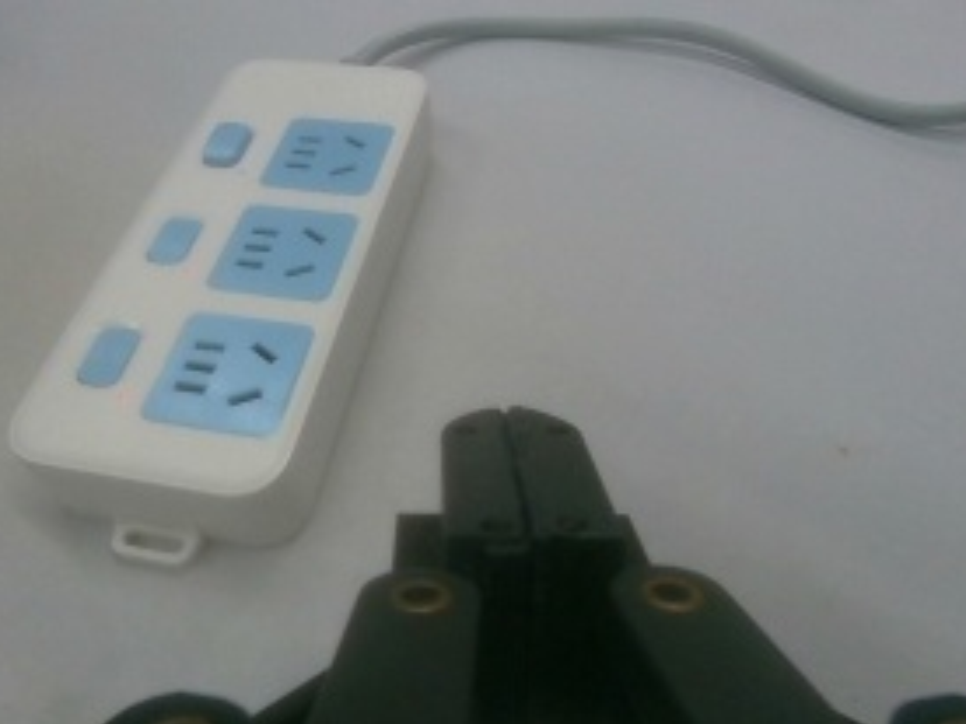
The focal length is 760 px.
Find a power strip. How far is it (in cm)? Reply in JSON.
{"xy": [229, 292], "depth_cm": 20.1}
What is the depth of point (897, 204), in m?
0.251
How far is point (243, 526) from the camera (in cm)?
17.9
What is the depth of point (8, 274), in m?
0.251
